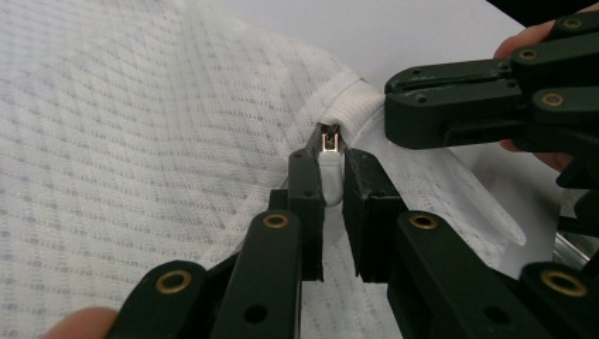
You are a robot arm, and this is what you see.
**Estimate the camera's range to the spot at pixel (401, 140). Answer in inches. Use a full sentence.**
The range from the camera to the spot at pixel (401, 140) is 4.2 inches.

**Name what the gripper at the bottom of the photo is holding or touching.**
A small white pull tab with a metal end

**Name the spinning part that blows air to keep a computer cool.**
The fan

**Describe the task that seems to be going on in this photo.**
Working a zipper on white mesh fabric

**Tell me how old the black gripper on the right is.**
I can't tell the gripper's age from a photo.

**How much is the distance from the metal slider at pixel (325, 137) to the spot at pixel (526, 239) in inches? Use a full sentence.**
The segment joining the metal slider at pixel (325, 137) and the spot at pixel (526, 239) has a length of 5.5 inches.

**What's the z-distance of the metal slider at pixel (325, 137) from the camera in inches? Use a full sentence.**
Measured from the camera, the metal slider at pixel (325, 137) is 4.1 inches away.

